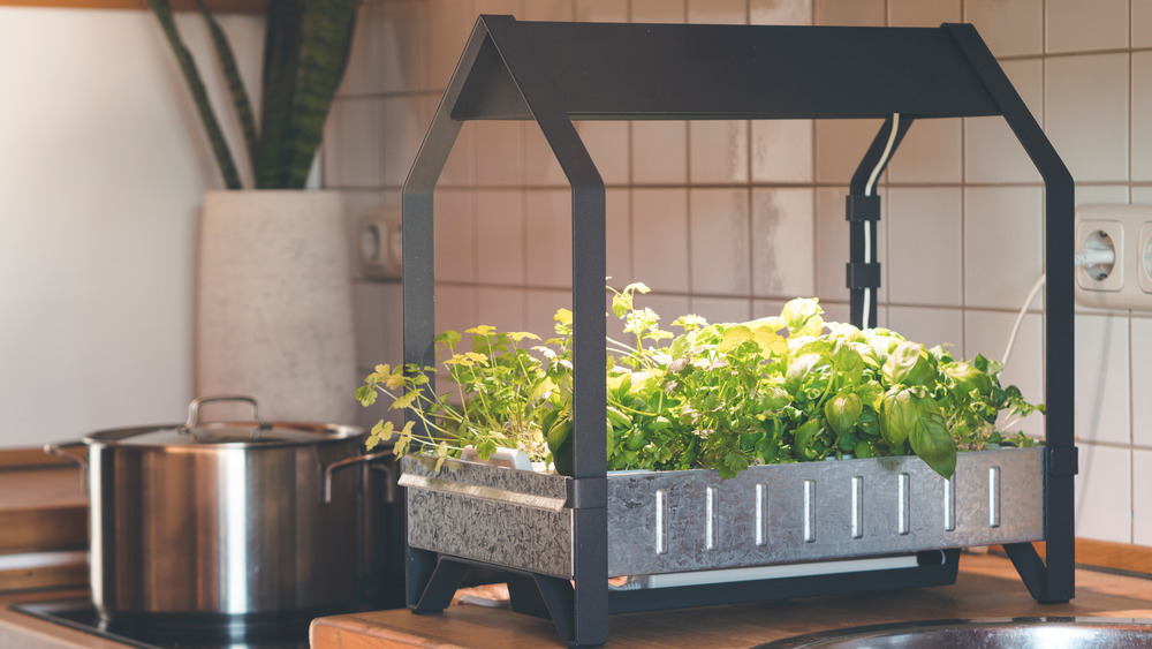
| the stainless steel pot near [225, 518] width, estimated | 0.7 feet. |
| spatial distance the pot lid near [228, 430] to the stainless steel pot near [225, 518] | 0.5 feet. |
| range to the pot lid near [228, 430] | 7.3 feet. |
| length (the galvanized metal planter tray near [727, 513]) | 1.5 feet. |
